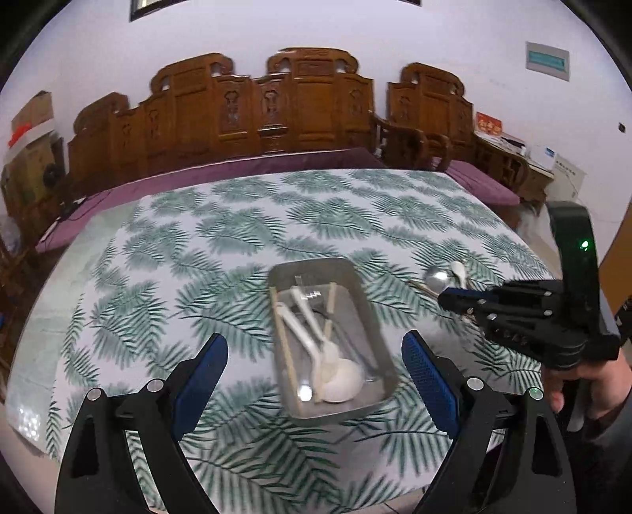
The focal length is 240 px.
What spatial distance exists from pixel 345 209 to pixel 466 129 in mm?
1502

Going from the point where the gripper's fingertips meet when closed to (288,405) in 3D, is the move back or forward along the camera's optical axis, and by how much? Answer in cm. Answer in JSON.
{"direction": "forward", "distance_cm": 11.1}

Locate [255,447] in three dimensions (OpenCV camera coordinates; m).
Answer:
(-0.064, 0.192, 0.204)

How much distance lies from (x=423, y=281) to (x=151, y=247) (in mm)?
558

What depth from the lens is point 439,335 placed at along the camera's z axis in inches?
12.20

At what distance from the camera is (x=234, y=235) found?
0.476m

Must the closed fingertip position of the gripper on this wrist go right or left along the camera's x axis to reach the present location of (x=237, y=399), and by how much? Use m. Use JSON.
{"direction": "left", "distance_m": 0.091}

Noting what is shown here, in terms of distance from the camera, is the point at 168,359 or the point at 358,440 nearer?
the point at 358,440

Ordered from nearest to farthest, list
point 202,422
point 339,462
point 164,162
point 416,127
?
point 339,462, point 202,422, point 164,162, point 416,127

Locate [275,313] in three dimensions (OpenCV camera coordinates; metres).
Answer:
(-0.053, 0.059, 0.313)

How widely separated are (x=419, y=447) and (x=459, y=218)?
55.8cm

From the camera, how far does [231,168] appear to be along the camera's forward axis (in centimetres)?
108.8

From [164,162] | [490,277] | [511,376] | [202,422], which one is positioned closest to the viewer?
[202,422]

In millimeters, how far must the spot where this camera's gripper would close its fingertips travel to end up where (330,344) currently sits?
157

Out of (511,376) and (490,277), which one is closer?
(511,376)

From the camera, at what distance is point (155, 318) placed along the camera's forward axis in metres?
0.320

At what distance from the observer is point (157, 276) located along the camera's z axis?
0.387m

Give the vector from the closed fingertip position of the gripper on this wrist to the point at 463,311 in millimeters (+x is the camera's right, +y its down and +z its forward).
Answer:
(132, 3, 55)

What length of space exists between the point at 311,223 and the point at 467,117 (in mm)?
1640

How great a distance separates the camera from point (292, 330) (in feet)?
0.970

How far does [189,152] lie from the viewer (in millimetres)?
1134

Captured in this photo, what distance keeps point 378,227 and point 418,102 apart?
128.3cm

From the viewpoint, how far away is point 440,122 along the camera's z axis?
4.095 ft

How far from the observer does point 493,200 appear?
957mm

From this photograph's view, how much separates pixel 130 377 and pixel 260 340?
0.207 meters

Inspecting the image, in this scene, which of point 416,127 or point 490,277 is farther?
point 416,127

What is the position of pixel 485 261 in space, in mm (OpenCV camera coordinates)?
(365, -15, 430)
